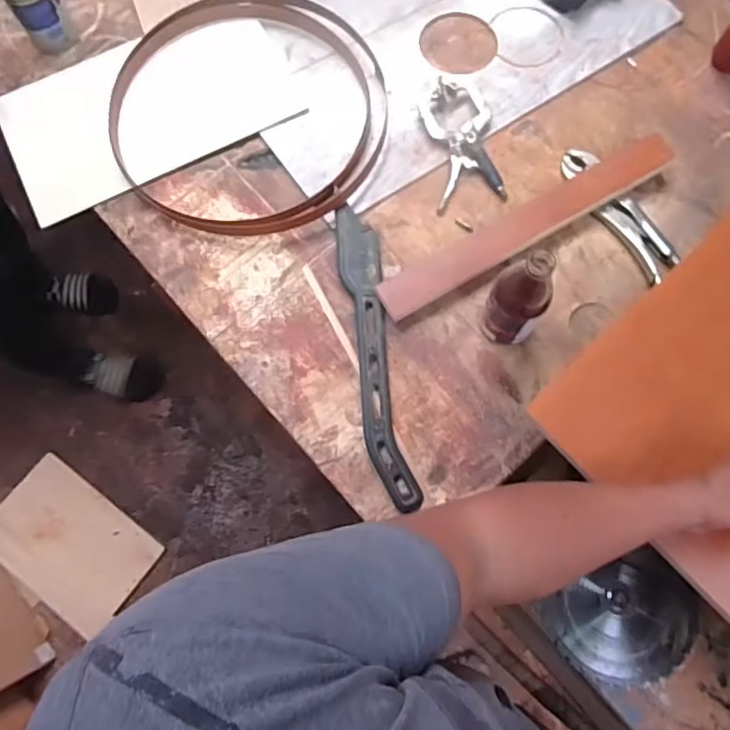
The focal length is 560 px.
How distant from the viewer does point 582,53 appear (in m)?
0.798

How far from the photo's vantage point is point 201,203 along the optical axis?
745mm

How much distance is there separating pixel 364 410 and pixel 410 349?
3.76 inches

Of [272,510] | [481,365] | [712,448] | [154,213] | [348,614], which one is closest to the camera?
[348,614]

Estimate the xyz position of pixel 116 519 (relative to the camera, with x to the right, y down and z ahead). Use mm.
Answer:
(-613, 381, 1406)

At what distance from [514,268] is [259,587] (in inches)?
17.14

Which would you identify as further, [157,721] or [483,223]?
[483,223]

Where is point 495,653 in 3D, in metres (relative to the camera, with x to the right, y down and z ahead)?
(0.307, 0.675, 1.318)

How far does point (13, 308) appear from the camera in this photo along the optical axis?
57.78 inches

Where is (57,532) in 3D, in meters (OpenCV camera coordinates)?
(-0.743, 0.405, 1.381)

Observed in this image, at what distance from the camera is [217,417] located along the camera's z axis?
4.859 ft

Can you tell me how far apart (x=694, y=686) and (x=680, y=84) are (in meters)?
0.873

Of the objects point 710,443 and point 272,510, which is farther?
point 272,510

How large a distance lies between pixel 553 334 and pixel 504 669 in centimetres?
97.9

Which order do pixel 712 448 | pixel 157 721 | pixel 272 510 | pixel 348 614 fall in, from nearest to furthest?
pixel 157 721 → pixel 348 614 → pixel 712 448 → pixel 272 510

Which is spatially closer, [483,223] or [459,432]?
[459,432]

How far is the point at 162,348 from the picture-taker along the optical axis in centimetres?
167.5

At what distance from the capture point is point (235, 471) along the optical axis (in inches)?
57.34

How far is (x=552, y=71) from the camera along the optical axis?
0.786 metres

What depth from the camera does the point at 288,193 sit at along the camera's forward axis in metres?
0.742

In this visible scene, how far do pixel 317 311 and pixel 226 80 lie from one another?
373 millimetres

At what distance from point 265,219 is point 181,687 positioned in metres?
0.619

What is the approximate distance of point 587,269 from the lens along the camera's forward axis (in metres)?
0.701
